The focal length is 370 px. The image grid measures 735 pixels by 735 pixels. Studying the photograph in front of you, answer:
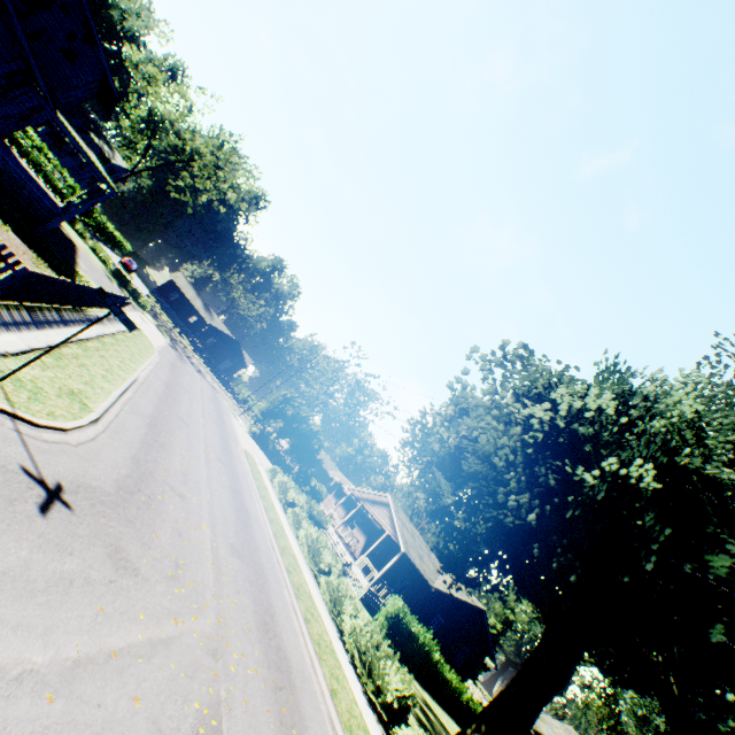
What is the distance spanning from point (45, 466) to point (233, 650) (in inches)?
197

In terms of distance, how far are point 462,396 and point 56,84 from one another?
27297 mm

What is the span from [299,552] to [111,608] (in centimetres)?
1486

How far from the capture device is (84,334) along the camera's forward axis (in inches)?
522

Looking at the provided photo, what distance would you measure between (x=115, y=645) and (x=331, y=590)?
13.5 metres

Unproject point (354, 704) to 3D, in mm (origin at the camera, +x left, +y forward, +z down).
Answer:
(385, 10711, 9824)

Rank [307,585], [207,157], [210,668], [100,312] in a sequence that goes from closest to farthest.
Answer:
[210,668], [307,585], [100,312], [207,157]

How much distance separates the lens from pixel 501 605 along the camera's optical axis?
65.2 m

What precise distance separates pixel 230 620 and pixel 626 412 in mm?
14125

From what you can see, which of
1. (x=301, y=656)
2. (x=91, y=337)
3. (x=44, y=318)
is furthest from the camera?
(x=91, y=337)

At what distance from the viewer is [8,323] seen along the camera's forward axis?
343 inches

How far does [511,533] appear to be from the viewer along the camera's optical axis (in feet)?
51.2

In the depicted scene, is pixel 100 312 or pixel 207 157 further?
pixel 207 157

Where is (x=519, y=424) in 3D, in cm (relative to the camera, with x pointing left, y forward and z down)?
(-684, 1653, 256)

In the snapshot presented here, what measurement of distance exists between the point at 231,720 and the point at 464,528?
54.0 ft

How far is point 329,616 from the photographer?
15.2 m

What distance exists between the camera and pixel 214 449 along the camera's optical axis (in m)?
19.2

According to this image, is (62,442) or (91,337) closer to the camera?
(62,442)

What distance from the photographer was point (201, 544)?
9.57 metres

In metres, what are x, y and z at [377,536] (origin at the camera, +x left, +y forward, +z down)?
(-0.97, 36.34, 16.75)

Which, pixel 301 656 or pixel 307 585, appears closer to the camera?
pixel 301 656

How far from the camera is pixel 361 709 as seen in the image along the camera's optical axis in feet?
35.9

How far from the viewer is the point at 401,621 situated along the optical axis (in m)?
23.5
